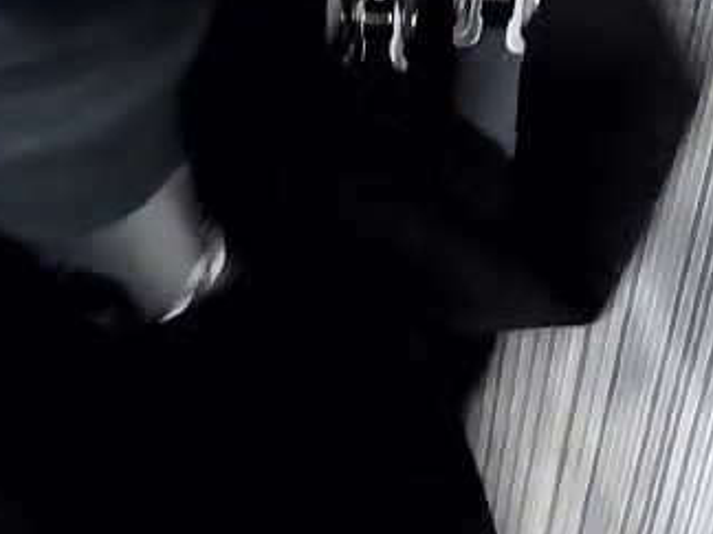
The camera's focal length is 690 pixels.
**Guess how far the point at (82, 71) is from the lens.
1: 186 millimetres 2: 64 millimetres 3: 110 millimetres**
2

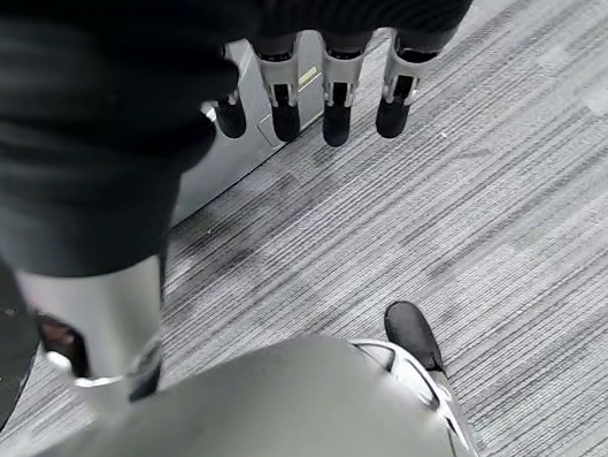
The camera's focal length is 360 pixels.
**Guess how far the point at (530, 78) is from the lens.
1: 571 millimetres 2: 1117 millimetres**
1

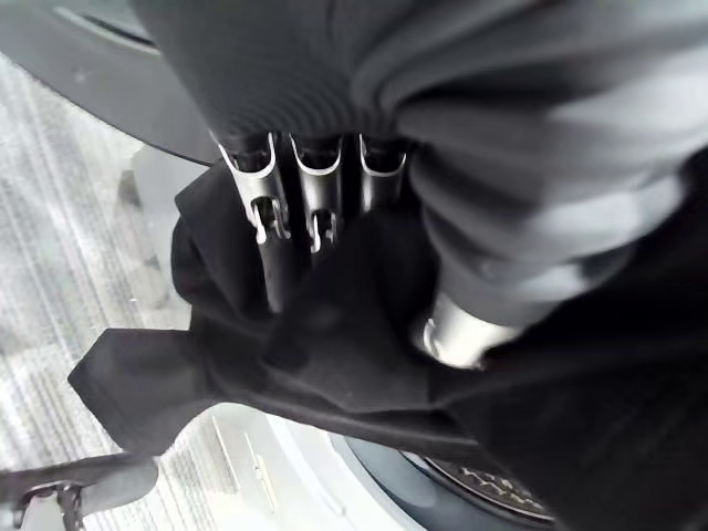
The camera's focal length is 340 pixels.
**Guess how far the point at (468, 197) is from the lens.
1: 15 millimetres 2: 69 millimetres 3: 32 millimetres 4: 147 millimetres**
2

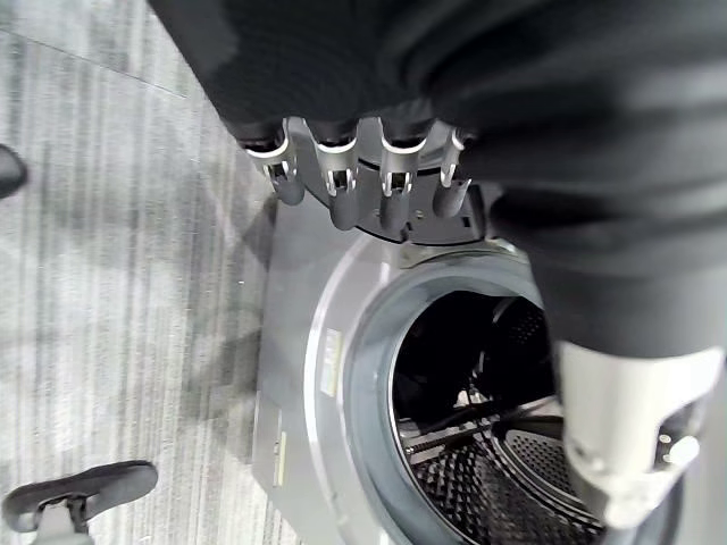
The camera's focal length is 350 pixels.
**Guess how far the point at (401, 294) is from the lens.
1: 186 millimetres 2: 404 millimetres**
2

